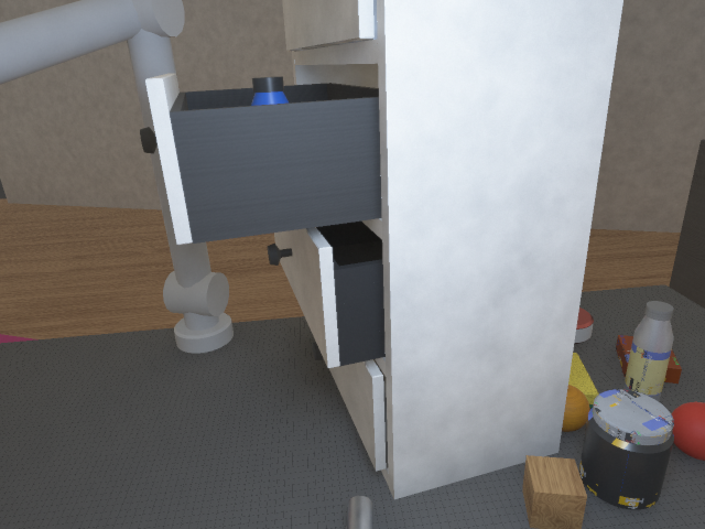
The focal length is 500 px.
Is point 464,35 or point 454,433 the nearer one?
point 464,35

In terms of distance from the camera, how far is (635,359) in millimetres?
655

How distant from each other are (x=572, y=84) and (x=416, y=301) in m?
0.230

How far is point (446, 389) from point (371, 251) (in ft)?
1.017

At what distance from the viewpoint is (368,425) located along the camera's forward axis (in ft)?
1.820

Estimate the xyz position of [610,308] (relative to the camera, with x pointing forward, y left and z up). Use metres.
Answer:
(0.913, -0.475, -0.080)

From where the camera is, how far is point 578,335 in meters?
0.797

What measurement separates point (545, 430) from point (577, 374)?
0.155 metres

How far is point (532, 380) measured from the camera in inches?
21.14

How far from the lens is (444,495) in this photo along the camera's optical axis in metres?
0.543

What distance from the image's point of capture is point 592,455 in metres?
0.520

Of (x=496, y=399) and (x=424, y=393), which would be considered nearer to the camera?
(x=424, y=393)

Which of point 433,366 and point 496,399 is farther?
point 496,399

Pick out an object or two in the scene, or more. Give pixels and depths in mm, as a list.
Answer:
- bottle (650, 351): 635 mm
- jar (627, 449): 485 mm
- cube (553, 493): 480 mm

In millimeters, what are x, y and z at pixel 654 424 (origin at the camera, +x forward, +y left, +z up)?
(487, -297, -157)

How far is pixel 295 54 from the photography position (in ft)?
2.256

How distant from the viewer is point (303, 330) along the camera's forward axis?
2.924 feet

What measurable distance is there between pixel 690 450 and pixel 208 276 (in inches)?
27.23
